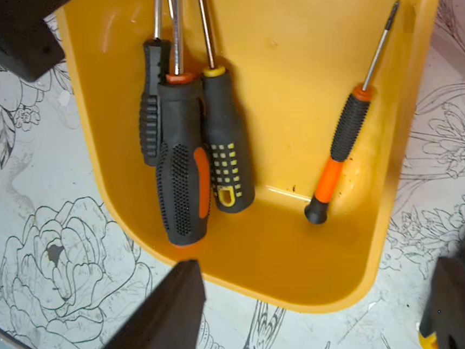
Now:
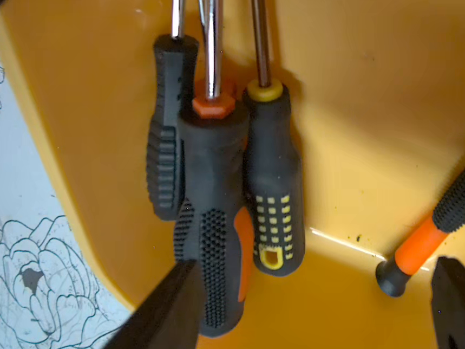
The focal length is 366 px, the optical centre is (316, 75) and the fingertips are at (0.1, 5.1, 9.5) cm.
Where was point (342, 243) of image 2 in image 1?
[282, 193]
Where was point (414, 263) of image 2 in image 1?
[327, 192]
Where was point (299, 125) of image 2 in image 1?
[239, 98]
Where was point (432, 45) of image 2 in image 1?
[305, 33]
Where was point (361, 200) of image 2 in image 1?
[288, 154]
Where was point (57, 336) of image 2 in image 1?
[72, 301]
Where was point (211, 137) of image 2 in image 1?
[177, 93]
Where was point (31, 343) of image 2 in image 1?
[52, 309]
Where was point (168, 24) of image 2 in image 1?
[152, 31]
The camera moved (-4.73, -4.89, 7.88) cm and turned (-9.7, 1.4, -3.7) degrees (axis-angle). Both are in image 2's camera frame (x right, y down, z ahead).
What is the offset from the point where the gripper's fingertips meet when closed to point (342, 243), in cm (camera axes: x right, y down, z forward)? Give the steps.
Same point in image 1: (282, 193)
Lens distortion: small
With the camera's turn undone = (282, 193) rotated by (9.7, -1.4, 3.7) degrees = (269, 125)
Shift in y = 125 - 243 = -118 px
Pixels from centre = 125 - 75 = 50 px
Depth = (focal length * move down - pixels from centre * move ahead) / shift = (366 * (-4.89) - 50 * 7.88) / (-118) = (-1789.74 - 394) / (-118) = -2183.74 / (-118) = 18.5 cm
Right of the camera ≈ 1.3 cm
Down from the camera ≈ 7.9 cm
Offset = (right, down, depth) - fingertips = (1.3, 7.9, 18.5) - (0.1, 5.1, 9.5) = (1.2, 2.8, 9.0) cm
Between the fingers? no
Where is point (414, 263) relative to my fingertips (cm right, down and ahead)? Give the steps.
Same point in image 1: (327, 192)
Lens distortion: small
With the camera's turn undone = (327, 192) rotated by (9.7, -1.4, 3.7) degrees = (312, 127)
Shift in y = 127 - 263 = -136 px
Pixels from centre = 127 - 75 = 52 px
Depth = (focal length * move down - pixels from centre * move ahead) / shift = (366 * (-4.89) - 52 * 7.88) / (-136) = (-1789.74 - 409.76) / (-136) = -2199.5 / (-136) = 16.2 cm
Right of the camera ≈ 4.4 cm
Down from the camera ≈ 7.8 cm
Offset = (right, down, depth) - fingertips = (4.4, 7.8, 16.2) - (0.1, 5.1, 9.5) = (4.3, 2.7, 6.7) cm
Between the fingers? no
